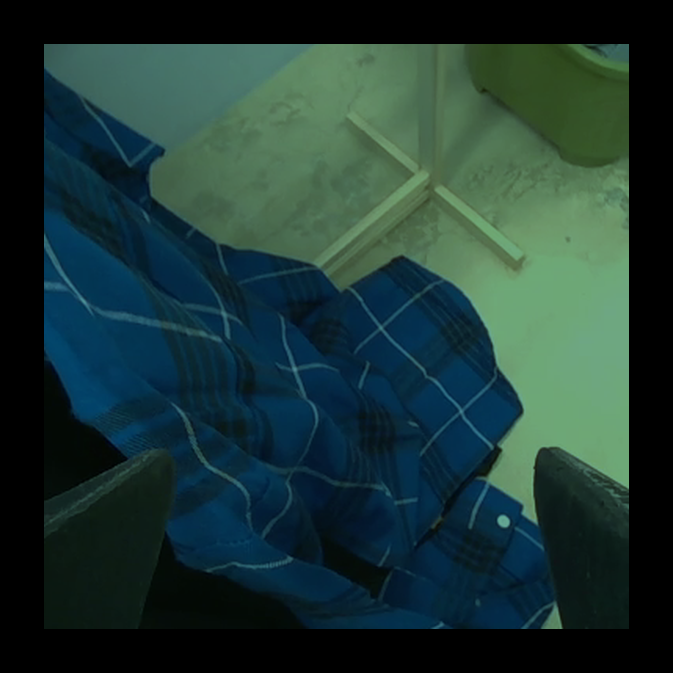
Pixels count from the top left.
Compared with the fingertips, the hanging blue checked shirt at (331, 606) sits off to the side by 0.015 meters left.
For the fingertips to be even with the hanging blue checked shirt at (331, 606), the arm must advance 0.016 meters.
